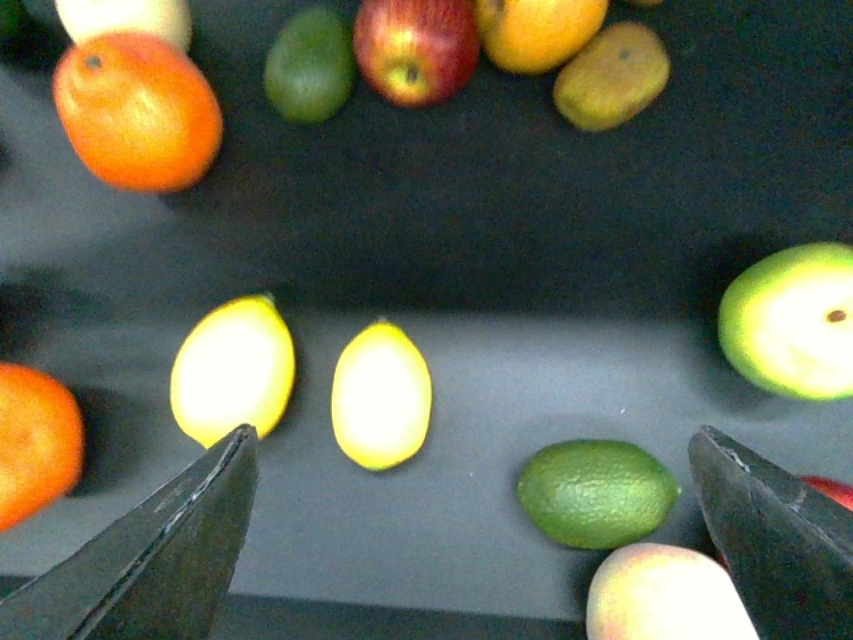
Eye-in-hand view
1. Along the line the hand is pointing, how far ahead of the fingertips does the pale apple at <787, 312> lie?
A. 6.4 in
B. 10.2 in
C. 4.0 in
A. 6.4 in
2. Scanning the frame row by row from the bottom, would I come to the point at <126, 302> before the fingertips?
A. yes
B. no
B. no
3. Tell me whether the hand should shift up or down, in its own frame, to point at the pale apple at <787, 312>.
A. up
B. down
B. down
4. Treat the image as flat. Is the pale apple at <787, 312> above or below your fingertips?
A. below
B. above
B. above
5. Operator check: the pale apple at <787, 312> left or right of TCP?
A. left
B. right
B. right
